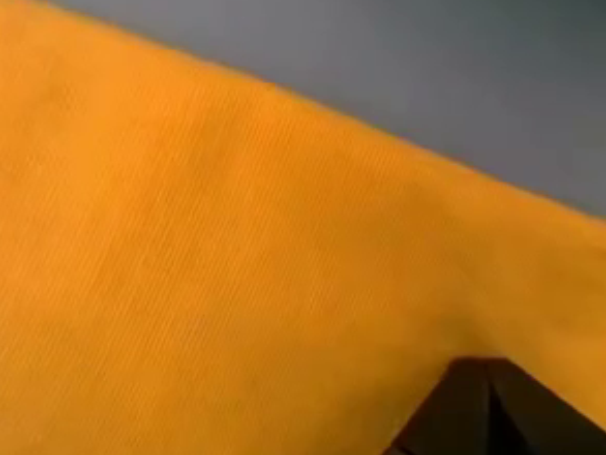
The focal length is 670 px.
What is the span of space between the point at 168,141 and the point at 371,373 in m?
0.045

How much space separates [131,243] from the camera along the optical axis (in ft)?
0.332

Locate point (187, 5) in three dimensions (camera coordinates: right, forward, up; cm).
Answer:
(-1.4, 9.0, 2.8)

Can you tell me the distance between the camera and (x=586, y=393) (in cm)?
9.8

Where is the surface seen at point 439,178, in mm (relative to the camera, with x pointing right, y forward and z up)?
(20, 98, 7)

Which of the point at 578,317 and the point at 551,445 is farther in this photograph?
the point at 578,317

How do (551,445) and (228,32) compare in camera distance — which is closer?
(551,445)

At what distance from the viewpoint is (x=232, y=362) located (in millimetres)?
101

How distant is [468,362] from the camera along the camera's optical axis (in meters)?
0.099

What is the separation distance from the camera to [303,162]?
10.1 centimetres

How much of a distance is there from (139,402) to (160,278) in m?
0.018

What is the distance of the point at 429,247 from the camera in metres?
0.099

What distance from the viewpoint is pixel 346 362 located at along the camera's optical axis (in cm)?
10.0

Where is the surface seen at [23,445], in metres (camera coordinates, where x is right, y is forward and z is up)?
(-0.039, 0.100, -0.031)

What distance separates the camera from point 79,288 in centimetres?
10.1

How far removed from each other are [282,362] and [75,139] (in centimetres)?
4.4

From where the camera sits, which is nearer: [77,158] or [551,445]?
[551,445]

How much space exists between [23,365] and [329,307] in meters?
0.044

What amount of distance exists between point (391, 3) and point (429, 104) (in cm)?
1.4

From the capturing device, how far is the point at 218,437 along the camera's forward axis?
0.100 meters

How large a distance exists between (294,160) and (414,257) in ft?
0.075
